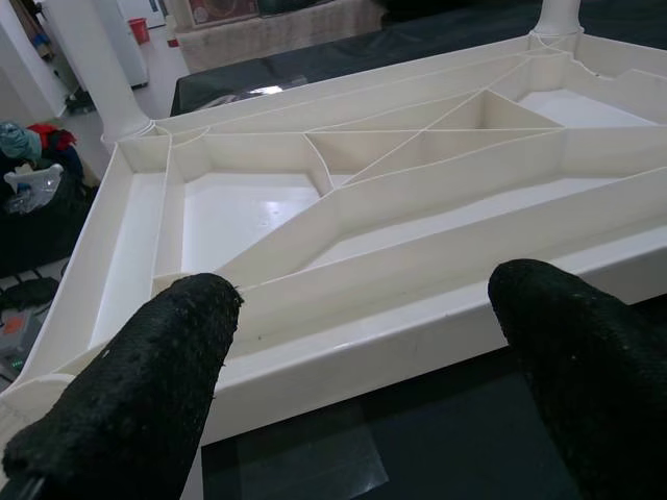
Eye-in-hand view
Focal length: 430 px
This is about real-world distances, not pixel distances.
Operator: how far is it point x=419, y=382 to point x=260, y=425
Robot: 67 millimeters
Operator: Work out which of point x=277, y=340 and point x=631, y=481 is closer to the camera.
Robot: point x=631, y=481
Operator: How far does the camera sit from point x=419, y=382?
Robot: 176 millimeters
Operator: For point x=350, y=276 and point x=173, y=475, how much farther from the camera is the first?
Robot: 99 millimeters
